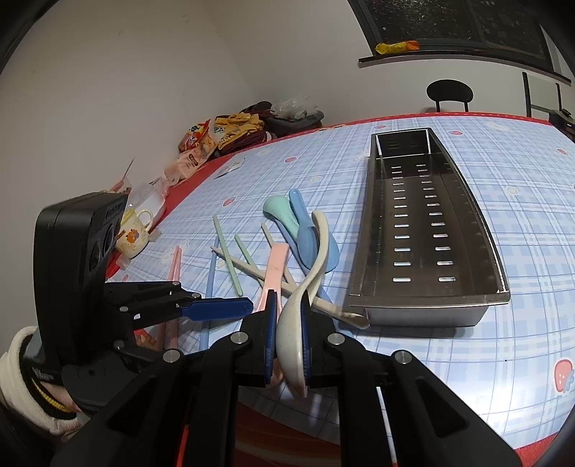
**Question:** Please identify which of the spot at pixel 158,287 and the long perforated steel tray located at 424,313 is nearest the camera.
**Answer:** long perforated steel tray located at 424,313

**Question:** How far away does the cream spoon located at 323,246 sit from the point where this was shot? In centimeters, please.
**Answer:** 15.5

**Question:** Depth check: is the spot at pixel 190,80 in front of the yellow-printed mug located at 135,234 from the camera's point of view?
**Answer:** no

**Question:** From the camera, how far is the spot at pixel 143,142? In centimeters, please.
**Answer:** 72.9

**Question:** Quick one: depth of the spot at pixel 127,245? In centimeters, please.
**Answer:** 39.2

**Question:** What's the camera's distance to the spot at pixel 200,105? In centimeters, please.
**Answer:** 95.4

